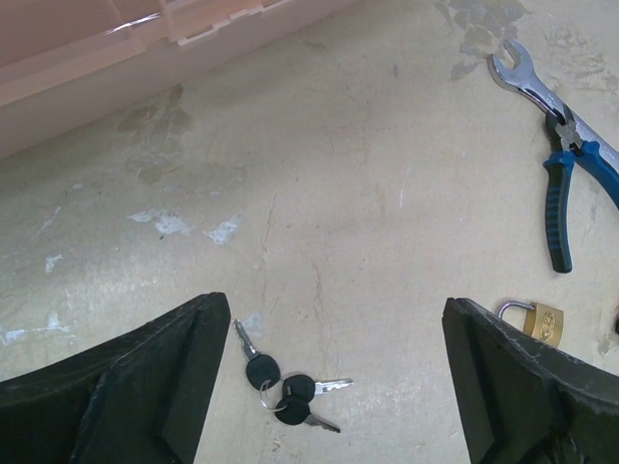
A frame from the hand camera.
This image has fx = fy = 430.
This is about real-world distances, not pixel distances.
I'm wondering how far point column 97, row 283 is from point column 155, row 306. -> 38mm
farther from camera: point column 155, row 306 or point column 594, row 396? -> point column 155, row 306
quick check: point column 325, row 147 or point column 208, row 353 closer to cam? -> point column 208, row 353
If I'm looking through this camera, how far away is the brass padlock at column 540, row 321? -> 354mm
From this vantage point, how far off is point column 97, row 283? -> 298mm
